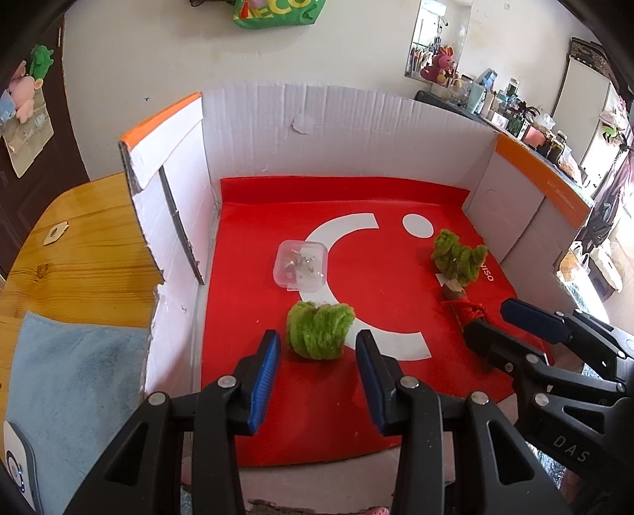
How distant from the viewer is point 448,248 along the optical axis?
0.17 m

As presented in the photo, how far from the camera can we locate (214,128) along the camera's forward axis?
0.485ft

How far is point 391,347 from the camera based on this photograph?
0.14 m

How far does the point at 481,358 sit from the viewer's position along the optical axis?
0.435 feet

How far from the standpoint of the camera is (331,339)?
0.377ft

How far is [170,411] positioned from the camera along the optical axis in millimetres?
60

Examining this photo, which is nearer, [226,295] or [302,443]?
[302,443]

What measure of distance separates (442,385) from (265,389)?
104 millimetres

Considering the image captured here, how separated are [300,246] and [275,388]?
0.09 meters

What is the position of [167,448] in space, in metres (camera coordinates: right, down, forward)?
(-0.043, 0.050, 0.046)

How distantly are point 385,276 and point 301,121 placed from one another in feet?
0.45

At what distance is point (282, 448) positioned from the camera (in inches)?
3.69

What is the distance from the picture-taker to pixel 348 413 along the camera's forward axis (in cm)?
10.8

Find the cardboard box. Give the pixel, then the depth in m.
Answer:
(317,131), 0.169 m

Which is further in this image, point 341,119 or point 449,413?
point 341,119

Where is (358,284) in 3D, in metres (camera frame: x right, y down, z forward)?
(0.028, 0.007, 0.166)

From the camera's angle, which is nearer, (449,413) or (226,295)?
(449,413)

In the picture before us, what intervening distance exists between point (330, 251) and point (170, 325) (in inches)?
4.83
